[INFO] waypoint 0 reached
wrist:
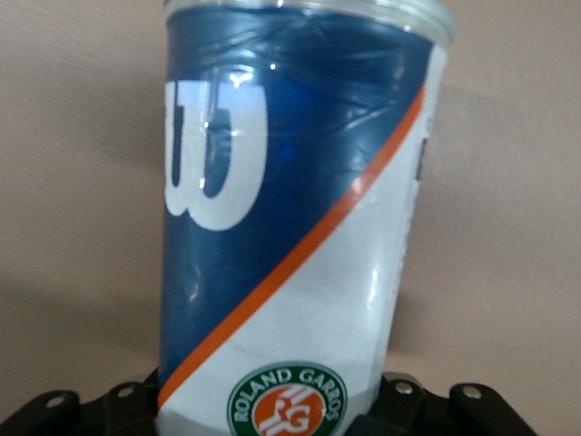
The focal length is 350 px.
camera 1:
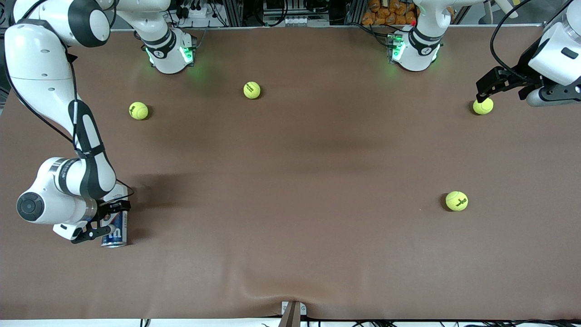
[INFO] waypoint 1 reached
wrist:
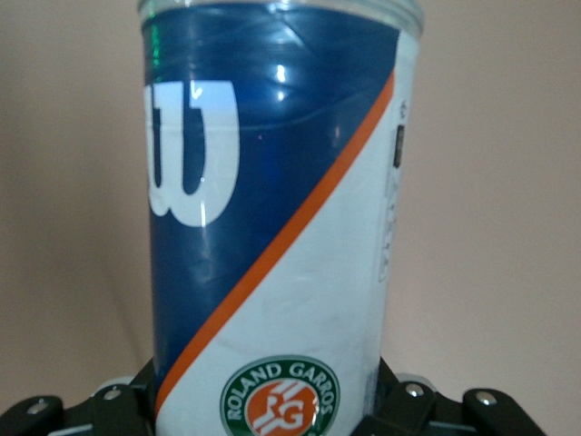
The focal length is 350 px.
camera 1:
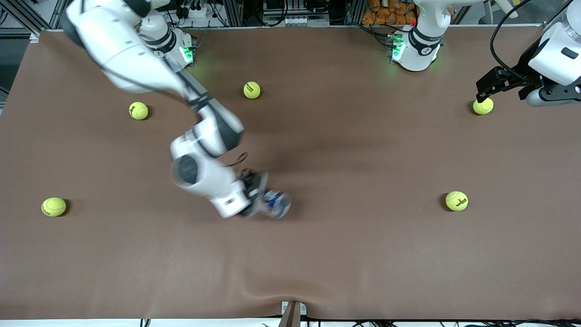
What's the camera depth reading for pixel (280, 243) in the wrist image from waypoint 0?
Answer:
Close to 8.3 cm.
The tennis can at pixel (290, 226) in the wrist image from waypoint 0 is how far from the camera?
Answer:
Looks like 8.2 cm.
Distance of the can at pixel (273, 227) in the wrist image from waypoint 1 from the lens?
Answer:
It's roughly 8.5 cm from the lens.
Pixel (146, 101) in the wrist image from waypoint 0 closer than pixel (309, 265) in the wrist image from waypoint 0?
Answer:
no
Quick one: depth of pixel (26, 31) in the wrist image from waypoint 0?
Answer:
The depth is 13.6 cm.
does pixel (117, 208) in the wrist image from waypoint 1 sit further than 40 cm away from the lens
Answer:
no
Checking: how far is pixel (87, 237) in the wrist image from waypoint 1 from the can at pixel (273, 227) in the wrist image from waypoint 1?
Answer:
Straight line: 25.2 cm.
